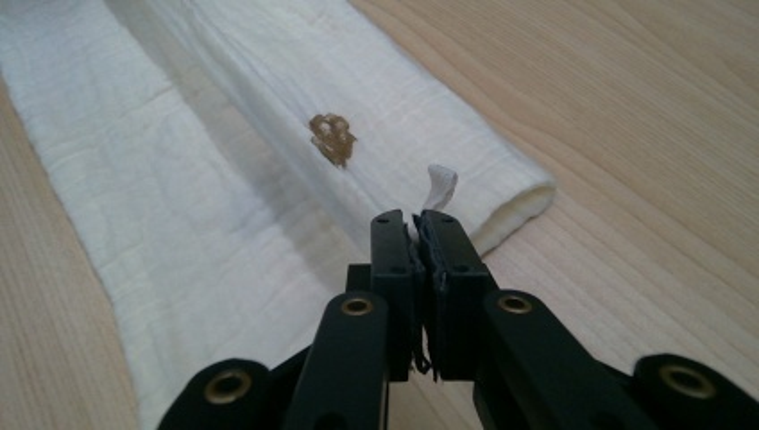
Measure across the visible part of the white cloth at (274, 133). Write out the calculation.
Actual span ≈ 16.9 cm
Edge pixels: (70, 216), (426, 73)
Span in the image = √((426 - 70)² + (216 - 73)²) = 384 px
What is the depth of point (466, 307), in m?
0.073
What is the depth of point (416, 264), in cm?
8.4
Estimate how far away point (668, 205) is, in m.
0.160
